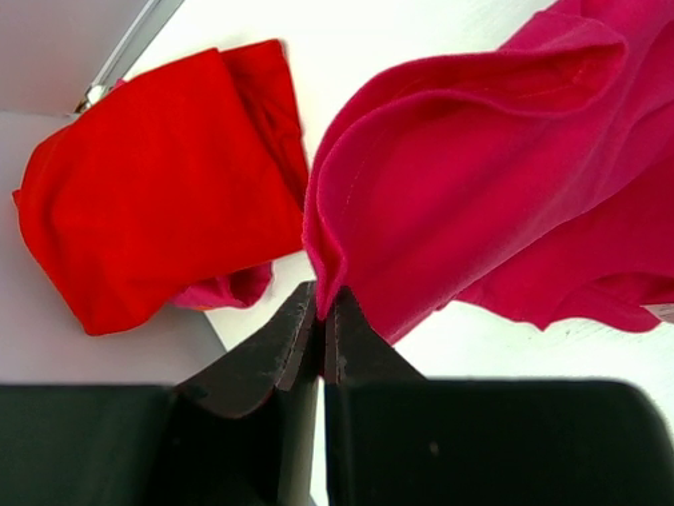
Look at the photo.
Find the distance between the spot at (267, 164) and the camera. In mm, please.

Approx. 425 millimeters.

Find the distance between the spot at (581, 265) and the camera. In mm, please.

Approx. 343 millimeters.

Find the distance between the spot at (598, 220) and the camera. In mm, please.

Approx. 329 millimeters.

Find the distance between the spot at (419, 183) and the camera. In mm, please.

Approx. 161 millimeters.

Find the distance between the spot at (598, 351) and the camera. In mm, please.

Approx. 366 millimeters.

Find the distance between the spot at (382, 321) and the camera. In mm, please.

Approx. 164 millimeters.

